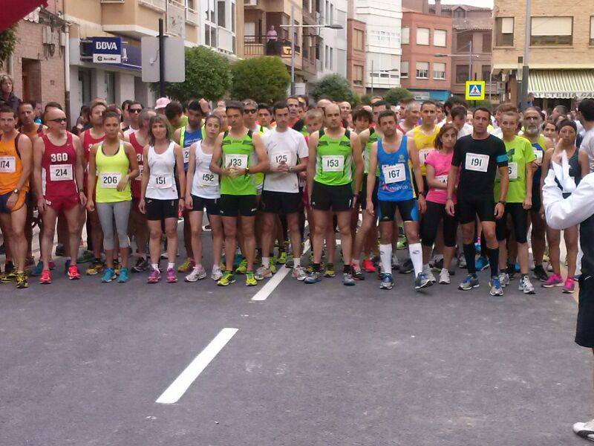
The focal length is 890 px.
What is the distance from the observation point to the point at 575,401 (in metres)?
5.66

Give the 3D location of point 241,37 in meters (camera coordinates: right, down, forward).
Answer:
(-2.74, -9.19, 44.25)

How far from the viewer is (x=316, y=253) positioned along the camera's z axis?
994 cm

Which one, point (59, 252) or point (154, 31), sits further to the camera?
point (154, 31)

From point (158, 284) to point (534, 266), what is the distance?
14.3 ft

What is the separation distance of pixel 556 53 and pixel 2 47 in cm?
3818

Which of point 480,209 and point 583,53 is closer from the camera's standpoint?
point 480,209

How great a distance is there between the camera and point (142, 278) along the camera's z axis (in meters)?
10.0

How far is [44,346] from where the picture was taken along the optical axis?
699cm

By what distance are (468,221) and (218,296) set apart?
8.87ft

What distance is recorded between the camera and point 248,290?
367 inches

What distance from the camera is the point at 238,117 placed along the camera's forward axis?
9.59m

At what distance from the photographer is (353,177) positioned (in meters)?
10.1

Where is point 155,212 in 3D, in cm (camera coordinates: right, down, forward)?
(-155, -12, 978)

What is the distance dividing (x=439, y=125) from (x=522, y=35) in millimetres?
38942

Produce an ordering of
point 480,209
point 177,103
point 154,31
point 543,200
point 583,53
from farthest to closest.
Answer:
point 583,53 → point 154,31 → point 177,103 → point 480,209 → point 543,200

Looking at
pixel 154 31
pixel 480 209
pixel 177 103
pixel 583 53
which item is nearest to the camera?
pixel 480 209

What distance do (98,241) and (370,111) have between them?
3582 millimetres

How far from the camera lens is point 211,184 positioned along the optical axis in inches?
392

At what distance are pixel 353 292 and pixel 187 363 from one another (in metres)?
3.14

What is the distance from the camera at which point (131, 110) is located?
1140 cm

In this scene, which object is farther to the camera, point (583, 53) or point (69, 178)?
point (583, 53)

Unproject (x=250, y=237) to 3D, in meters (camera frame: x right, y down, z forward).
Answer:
(-0.52, 0.16, 9.94)
